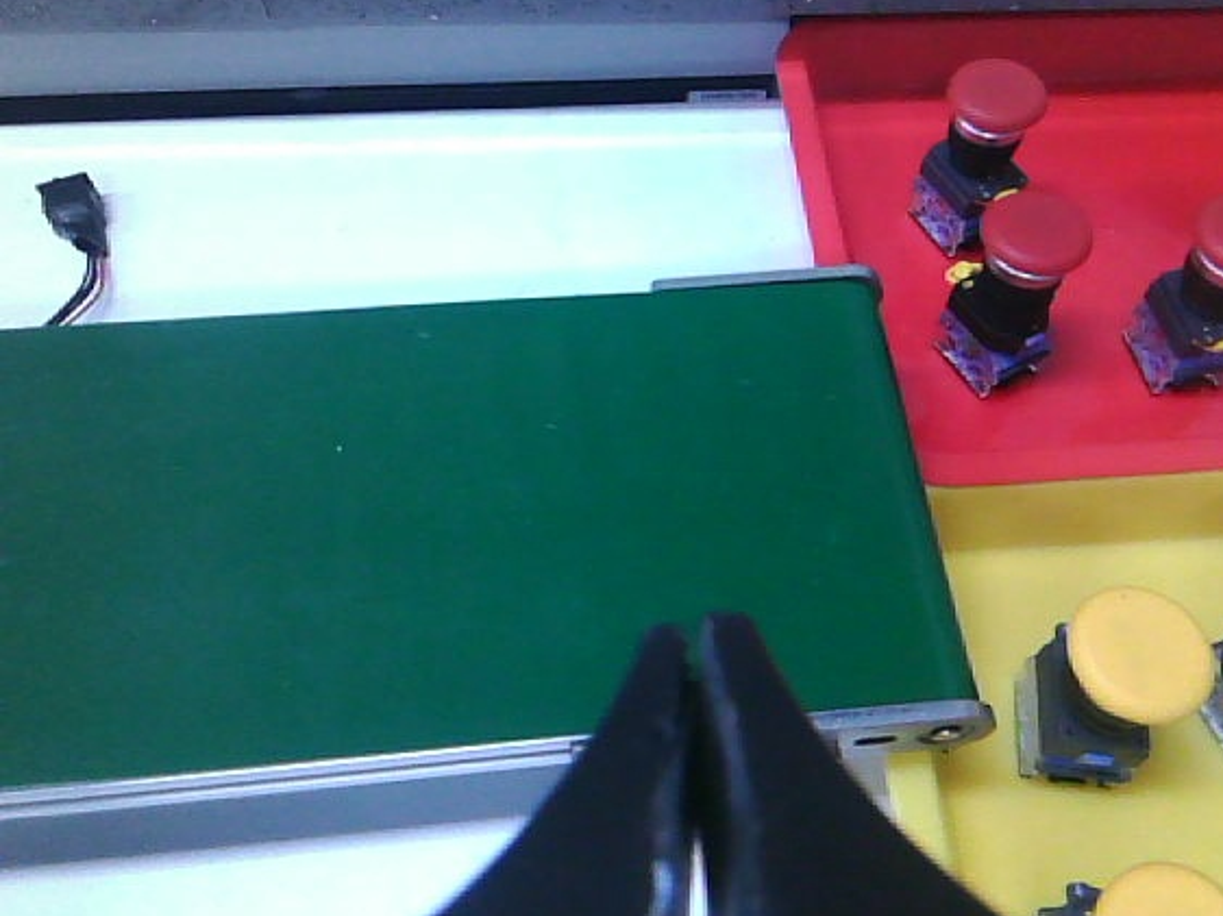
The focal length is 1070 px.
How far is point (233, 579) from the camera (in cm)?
30.0
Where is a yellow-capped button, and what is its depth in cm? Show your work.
Position in the image: (1139, 653)
Endpoints: (1080, 684), (1197, 626)
Size in the image = √((1197 - 1080)² + (684 - 626)²) = 131 px
Physical size ≈ 3.6 cm
Depth = focal length · physical size / size in the image = 1070 · 3.6 / 131 = 29.4 cm
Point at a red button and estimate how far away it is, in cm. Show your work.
Position in the image: (997, 98)
Endpoints: (949, 97), (1045, 97)
Size in the image = 1045 - 949 = 96 px
Physical size ≈ 3.6 cm
Depth = focal length · physical size / size in the image = 1070 · 3.6 / 96 = 40.1 cm
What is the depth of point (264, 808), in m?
0.291
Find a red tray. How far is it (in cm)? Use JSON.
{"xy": [1178, 109], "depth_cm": 52.1}
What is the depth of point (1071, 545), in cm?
38.5
